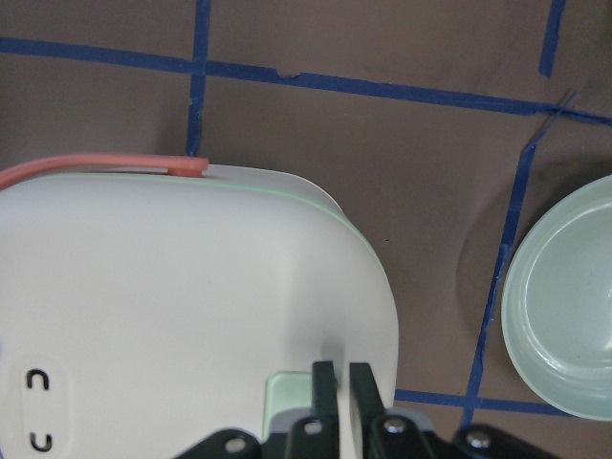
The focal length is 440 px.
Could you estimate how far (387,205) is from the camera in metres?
0.32

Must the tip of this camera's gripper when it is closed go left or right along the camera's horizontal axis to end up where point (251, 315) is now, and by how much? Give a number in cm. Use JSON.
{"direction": "left", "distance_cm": 3.2}

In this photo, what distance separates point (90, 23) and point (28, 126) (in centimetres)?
8.4

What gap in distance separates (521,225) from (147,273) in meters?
0.27

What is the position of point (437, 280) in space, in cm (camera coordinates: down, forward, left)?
(4.1, 33.3, -9.5)

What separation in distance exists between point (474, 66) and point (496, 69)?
0.051 feet

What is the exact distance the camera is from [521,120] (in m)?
0.31

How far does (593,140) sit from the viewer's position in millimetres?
313

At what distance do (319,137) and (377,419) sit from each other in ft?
0.73

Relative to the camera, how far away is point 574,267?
325 mm

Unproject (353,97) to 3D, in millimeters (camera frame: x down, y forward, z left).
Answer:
(-89, 304, -29)

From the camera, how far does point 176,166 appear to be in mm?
178

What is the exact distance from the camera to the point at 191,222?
15.5 centimetres

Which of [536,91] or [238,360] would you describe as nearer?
[238,360]

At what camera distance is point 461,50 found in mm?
299

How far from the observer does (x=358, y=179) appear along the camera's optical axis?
31.5 centimetres

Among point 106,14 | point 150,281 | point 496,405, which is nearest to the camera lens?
point 150,281

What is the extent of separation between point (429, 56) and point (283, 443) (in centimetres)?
26.7

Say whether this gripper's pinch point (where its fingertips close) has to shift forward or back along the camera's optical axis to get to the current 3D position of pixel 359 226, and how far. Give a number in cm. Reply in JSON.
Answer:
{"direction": "forward", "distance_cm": 16.3}

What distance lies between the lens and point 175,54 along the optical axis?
0.30 m

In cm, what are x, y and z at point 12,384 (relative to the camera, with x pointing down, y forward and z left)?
(5.8, 16.1, 11.0)

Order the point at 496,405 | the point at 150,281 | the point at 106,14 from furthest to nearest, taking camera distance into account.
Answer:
the point at 496,405 → the point at 106,14 → the point at 150,281

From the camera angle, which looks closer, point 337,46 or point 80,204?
point 80,204

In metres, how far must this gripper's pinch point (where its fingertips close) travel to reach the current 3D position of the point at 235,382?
0.04

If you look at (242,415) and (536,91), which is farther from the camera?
(536,91)

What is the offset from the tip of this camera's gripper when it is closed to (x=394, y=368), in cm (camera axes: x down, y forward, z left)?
(-0.5, 1.2, -2.1)

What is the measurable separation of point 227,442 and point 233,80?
0.25 meters
